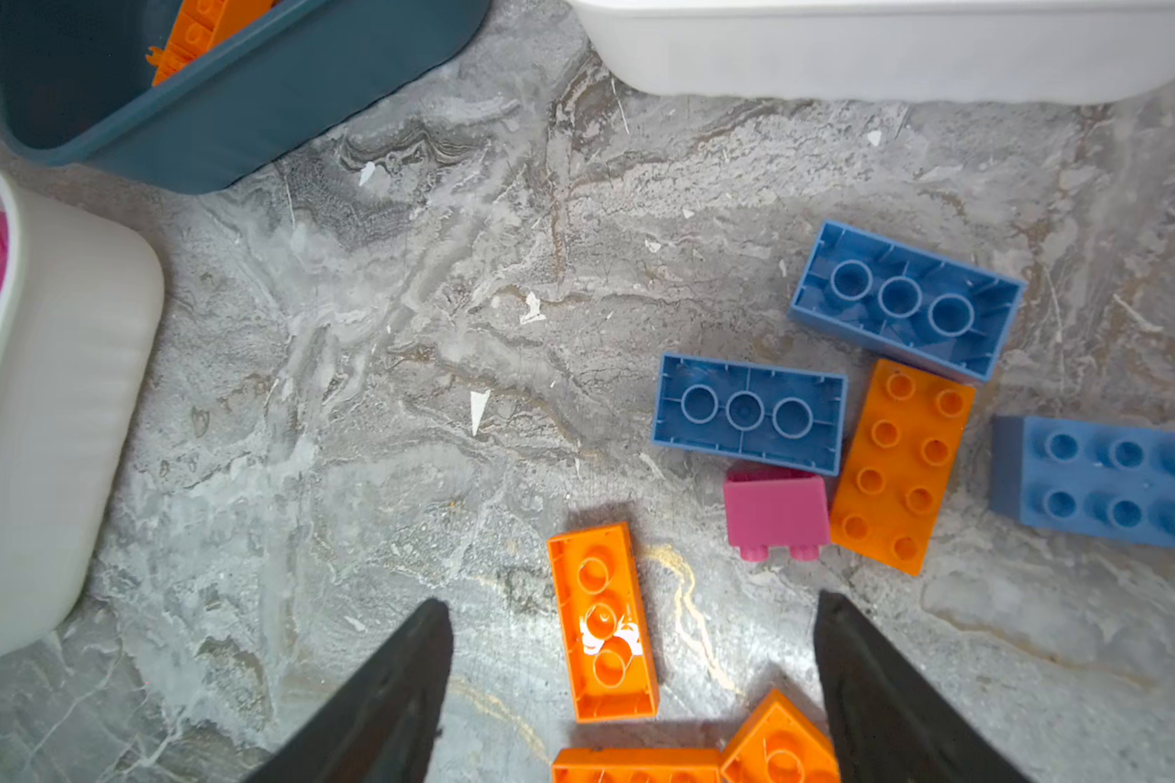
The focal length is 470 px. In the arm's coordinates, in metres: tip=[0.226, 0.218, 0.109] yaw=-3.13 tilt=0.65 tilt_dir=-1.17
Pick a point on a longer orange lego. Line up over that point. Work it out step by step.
Longer orange lego: pixel (606, 641)
Spot straight below the gripper: (689, 521)
Gap right in the picture: about -0.031 m
Gap up in the picture: about -0.043 m
Picture right, in the arm's axes = (cos(yaw), sin(yaw)) = (cos(-3.13), sin(-3.13)) = (-1.000, -0.012)
Picture up, in the arm's axes = (-sin(yaw), cos(yaw)) = (0.012, -1.000)
Move = gap right * picture right + gap up * picture up = -0.031 * (-1.000, -0.012) + (-0.043) * (0.012, -1.000) = (0.030, 0.043) m
Target = tip + move = (0.226, 0.218) + (0.030, 0.043) = (0.256, 0.261) m
Distance to move = sqrt(0.030^2 + 0.043^2) = 0.052 m
Lined up before the move (within 0.02 m)? 0.052 >= 0.02, so no
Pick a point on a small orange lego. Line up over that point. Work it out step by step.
Small orange lego: pixel (779, 749)
Spot straight below the gripper: (689, 521)
Gap right in the picture: about 0.032 m
Gap up in the picture: about -0.067 m
Picture right, in the arm's axes = (cos(yaw), sin(yaw)) = (cos(-3.13), sin(-3.13)) = (-1.000, -0.012)
Picture up, in the arm's axes = (-sin(yaw), cos(yaw)) = (0.012, -1.000)
Move = gap right * picture right + gap up * picture up = 0.032 * (-1.000, -0.012) + (-0.067) * (0.012, -1.000) = (-0.033, 0.067) m
Target = tip + move = (0.226, 0.218) + (-0.033, 0.067) = (0.193, 0.285) m
Distance to move = sqrt((-0.033)^2 + 0.067^2) = 0.075 m
Lined up before the move (within 0.02 m)? 0.075 >= 0.02, so no
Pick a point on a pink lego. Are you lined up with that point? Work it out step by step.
Pink lego: pixel (774, 499)
Spot straight below the gripper: (689, 521)
Gap right in the picture: about 0.032 m
Gap up in the picture: about 0.014 m
Picture right, in the arm's axes = (cos(yaw), sin(yaw)) = (cos(-3.13), sin(-3.13)) = (-1.000, -0.012)
Picture up, in the arm's axes = (-sin(yaw), cos(yaw)) = (0.012, -1.000)
Move = gap right * picture right + gap up * picture up = 0.032 * (-1.000, -0.012) + 0.014 * (0.012, -1.000) = (-0.032, -0.014) m
Target = tip + move = (0.226, 0.218) + (-0.032, -0.014) = (0.194, 0.204) m
Distance to move = sqrt((-0.032)^2 + (-0.014)^2) = 0.035 m
Lined up (within 0.02 m)? 0.035 >= 0.02, so no
